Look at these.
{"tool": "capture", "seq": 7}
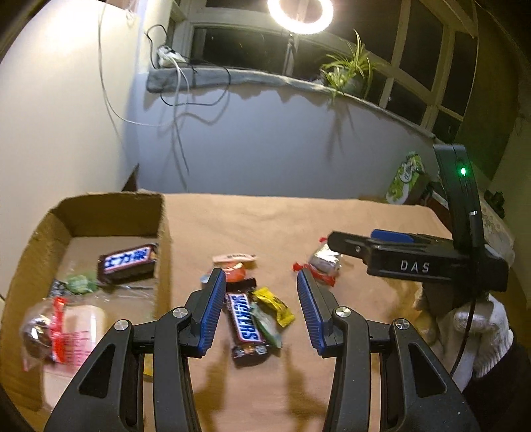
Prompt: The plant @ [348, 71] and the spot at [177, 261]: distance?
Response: 74.4 cm

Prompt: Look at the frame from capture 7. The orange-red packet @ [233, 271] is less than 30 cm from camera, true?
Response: yes

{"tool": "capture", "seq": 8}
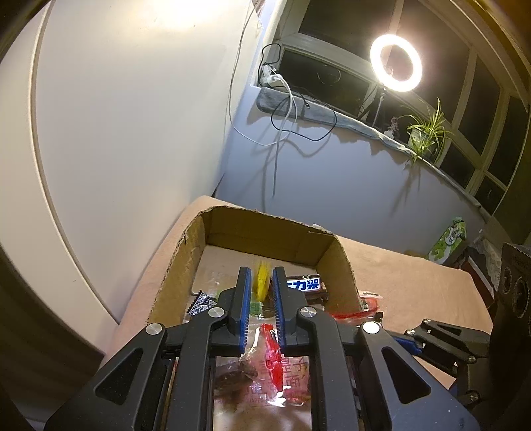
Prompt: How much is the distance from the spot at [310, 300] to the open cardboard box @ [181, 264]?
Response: 15.0 cm

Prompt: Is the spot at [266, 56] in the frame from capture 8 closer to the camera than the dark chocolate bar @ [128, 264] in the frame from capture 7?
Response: no

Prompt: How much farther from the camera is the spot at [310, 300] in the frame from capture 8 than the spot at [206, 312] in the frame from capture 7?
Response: 14.5 cm

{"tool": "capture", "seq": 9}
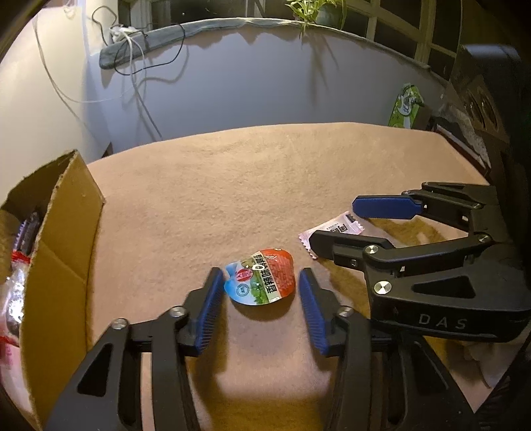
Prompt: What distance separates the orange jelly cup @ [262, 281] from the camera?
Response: 10.4 cm

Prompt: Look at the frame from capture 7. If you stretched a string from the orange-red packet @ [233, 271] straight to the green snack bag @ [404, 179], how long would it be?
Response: 95.1 cm

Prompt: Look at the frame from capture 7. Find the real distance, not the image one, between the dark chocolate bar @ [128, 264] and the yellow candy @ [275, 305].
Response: 14.9 cm

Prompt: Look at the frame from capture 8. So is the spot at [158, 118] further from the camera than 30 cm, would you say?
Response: no

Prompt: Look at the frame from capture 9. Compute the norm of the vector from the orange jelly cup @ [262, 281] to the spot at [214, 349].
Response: 5.0 cm

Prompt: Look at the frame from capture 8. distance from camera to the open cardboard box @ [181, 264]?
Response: 17.3 cm

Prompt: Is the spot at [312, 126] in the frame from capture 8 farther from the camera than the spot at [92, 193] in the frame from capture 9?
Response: yes

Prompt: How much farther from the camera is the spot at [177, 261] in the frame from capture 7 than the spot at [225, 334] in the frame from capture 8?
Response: 14.4 cm

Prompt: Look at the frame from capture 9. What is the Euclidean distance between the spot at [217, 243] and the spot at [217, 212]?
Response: 2.9 cm

